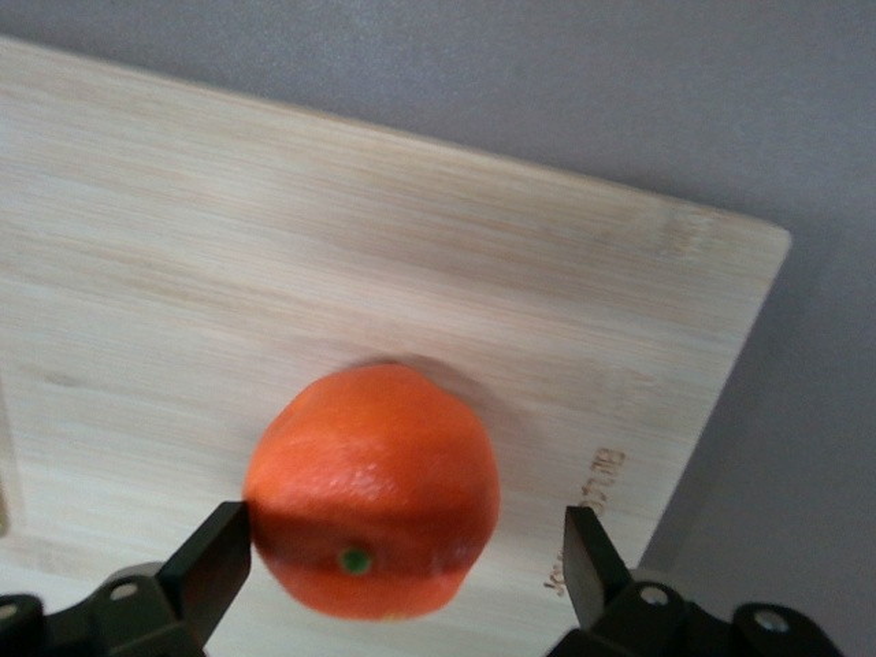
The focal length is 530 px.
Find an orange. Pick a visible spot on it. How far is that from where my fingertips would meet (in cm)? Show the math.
Where the fingertips would meet: pixel (409, 534), depth ≈ 16.4 cm
Orange: pixel (372, 489), depth ≈ 13.5 cm
Ahead = object depth − fingertip depth = 13.5 − 16.4 = -2.9 cm
Right of the fingertips ≈ -0.7 cm
Down from the fingertips ≈ -2.3 cm
Distance = √(ahead² + right² + down²) = √((-2.9)² + (-0.7)² + (-2.3)²) = 3.8 cm
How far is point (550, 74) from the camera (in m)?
0.157
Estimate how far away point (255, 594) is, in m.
0.220
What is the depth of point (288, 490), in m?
0.139
